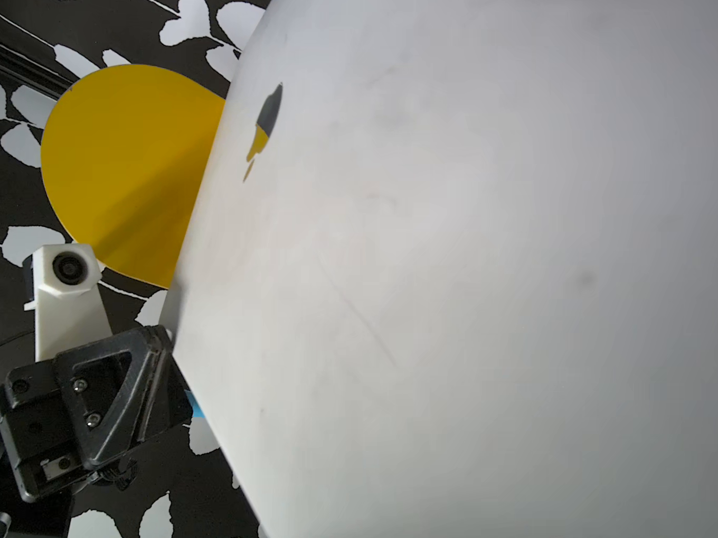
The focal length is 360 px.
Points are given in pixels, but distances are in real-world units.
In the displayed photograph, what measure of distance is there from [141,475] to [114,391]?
2.017 ft

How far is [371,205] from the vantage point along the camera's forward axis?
0.067 metres

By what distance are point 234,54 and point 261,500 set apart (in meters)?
0.513

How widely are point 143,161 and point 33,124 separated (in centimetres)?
44.5

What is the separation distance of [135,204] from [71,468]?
0.723 feet

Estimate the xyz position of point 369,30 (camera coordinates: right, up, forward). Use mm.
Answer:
(2, 53, 88)

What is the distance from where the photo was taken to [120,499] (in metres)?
0.596

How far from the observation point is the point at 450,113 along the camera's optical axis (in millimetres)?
59

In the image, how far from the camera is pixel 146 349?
0.163 meters

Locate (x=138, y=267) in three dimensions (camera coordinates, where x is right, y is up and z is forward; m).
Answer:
(-0.208, 0.001, 0.307)

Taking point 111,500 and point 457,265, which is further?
point 111,500

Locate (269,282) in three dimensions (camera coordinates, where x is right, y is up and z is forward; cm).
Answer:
(-2.4, -0.4, 9.3)

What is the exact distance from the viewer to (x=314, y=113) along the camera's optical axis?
99 mm

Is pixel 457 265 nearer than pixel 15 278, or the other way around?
pixel 457 265

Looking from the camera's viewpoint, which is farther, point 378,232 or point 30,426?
point 30,426

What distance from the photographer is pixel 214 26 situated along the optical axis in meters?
0.421

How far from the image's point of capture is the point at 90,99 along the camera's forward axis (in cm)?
29.5

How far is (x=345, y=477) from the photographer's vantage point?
0.067 metres

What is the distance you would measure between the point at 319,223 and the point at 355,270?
0.019 m

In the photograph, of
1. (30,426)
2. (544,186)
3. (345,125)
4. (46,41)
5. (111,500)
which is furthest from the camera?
(111,500)

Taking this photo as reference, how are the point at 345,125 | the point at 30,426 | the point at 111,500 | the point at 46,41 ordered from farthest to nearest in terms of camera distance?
the point at 111,500, the point at 46,41, the point at 30,426, the point at 345,125

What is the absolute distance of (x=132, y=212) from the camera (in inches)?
12.14

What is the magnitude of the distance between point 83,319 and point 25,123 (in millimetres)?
575
